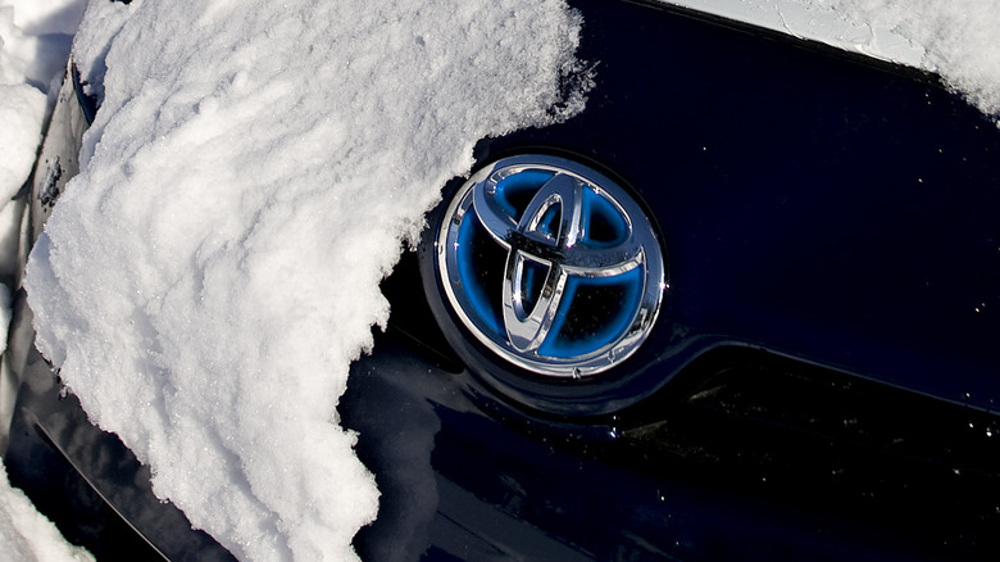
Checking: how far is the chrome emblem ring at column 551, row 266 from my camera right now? 0.759 meters
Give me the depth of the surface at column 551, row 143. 0.786 meters
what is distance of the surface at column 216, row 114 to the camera 0.886 meters
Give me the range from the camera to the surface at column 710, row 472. 0.773 meters
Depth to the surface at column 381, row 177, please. 0.818 meters
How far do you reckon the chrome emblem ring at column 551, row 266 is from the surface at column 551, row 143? 0.081 meters
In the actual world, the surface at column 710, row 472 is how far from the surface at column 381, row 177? 0.279 meters
